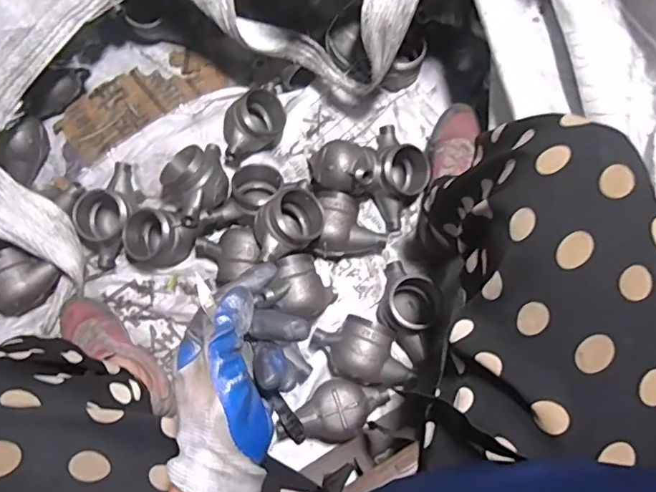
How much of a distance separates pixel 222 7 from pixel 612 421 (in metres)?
0.684

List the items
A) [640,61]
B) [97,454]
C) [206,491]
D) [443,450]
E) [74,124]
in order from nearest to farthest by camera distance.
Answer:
[206,491]
[97,454]
[443,450]
[640,61]
[74,124]

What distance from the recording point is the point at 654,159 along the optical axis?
69.6cm

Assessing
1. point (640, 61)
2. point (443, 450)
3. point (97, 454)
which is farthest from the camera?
point (640, 61)

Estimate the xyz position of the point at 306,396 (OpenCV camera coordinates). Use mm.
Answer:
(-33, 227, 768)

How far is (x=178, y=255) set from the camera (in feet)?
2.542

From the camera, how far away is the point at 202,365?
0.332 meters

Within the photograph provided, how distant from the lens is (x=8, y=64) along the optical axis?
0.715 metres

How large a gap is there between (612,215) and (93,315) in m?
0.677

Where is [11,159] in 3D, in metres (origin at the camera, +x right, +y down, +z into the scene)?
(-0.508, -0.139, 0.806)

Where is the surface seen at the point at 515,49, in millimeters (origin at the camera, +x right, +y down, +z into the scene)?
(238, -250, 670)

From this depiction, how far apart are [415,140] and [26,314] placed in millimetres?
698

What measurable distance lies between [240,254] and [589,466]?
1.772 ft

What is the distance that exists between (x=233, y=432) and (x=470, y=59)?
2.442 ft

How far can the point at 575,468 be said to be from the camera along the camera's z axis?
28.8 centimetres

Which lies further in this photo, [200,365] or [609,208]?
[609,208]

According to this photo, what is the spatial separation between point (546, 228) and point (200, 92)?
0.663 m

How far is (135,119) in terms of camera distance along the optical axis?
860 millimetres

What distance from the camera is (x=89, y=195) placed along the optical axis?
0.741 m

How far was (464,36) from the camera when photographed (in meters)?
0.833

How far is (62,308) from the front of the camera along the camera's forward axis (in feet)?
2.550

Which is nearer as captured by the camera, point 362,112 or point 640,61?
point 640,61

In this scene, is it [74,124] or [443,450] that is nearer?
[443,450]
